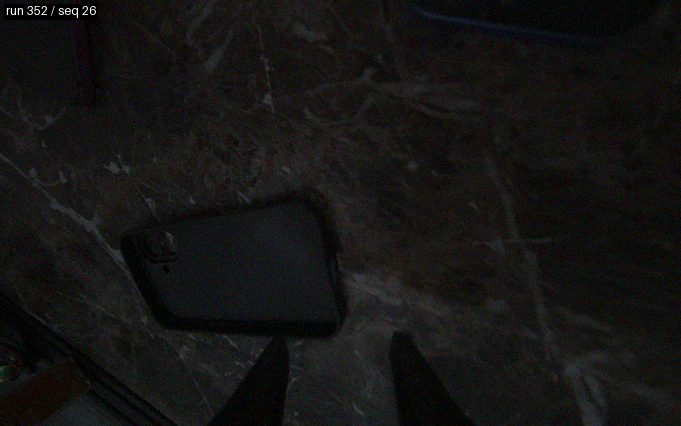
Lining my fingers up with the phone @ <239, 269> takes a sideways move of sixty-one millimetres to the left.
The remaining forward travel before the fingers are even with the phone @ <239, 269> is fifty-six millimetres.
